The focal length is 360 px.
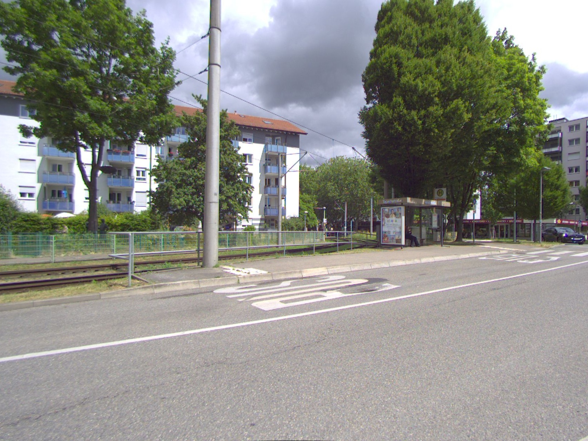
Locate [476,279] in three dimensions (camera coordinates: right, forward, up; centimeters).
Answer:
(458, 908, -142)

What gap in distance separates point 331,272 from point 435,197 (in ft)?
39.3

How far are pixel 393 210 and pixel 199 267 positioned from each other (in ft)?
38.9

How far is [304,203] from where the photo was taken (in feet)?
200

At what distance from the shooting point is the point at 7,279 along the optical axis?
9244 millimetres

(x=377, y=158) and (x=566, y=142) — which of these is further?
(x=566, y=142)

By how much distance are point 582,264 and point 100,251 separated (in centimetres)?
1930

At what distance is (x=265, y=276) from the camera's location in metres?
9.18

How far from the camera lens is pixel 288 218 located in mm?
45980

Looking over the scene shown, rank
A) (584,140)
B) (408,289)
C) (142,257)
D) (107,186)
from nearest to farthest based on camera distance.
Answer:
(408,289)
(142,257)
(107,186)
(584,140)

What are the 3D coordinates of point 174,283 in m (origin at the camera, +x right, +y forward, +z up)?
(-2.51, 7.58, -1.28)

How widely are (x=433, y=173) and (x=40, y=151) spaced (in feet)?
128

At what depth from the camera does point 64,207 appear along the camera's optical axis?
39.8m

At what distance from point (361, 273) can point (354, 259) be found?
7.05ft

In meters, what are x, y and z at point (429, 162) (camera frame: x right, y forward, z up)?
(7.22, 19.34, 2.95)

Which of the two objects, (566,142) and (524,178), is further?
(566,142)

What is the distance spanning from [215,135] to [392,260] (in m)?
7.17

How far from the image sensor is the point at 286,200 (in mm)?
50003

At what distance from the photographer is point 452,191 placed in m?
34.2

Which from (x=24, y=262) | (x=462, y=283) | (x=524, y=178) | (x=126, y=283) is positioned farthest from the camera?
(x=524, y=178)

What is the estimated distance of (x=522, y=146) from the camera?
2272 centimetres

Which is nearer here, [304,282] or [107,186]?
[304,282]

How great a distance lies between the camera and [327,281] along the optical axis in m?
8.55
